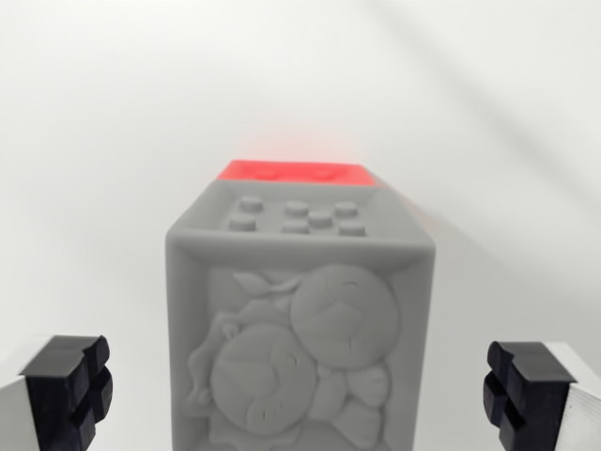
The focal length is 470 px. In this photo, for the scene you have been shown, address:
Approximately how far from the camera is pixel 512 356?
99 mm

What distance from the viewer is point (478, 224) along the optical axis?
199 millimetres

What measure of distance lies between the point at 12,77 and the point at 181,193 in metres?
0.075

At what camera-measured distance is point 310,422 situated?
0.104 metres

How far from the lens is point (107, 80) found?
0.598ft

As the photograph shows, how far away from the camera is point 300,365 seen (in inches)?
3.95

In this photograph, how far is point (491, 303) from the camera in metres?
0.209

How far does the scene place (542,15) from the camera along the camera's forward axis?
17.7cm

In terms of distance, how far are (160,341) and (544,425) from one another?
16.6 centimetres

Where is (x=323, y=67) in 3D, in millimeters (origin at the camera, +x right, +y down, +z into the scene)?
(6, -61, 181)

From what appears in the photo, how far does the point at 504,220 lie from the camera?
0.199 m

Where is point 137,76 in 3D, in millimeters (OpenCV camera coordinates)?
(-65, -57, 182)

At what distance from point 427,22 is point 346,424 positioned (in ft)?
0.473

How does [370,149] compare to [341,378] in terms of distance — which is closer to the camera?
[341,378]

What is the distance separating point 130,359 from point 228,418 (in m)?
0.130

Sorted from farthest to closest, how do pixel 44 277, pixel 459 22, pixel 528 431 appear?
pixel 44 277 > pixel 459 22 > pixel 528 431

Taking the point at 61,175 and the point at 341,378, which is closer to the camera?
the point at 341,378

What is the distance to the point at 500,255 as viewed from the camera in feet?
0.667

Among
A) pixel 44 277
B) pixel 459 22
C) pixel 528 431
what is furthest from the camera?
pixel 44 277

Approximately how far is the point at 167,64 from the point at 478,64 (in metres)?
0.118

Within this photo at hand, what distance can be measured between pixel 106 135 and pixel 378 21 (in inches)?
4.46

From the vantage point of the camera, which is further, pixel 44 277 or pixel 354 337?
pixel 44 277

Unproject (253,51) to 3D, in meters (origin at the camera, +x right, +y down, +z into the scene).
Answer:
(-0.021, -0.066, 0.180)
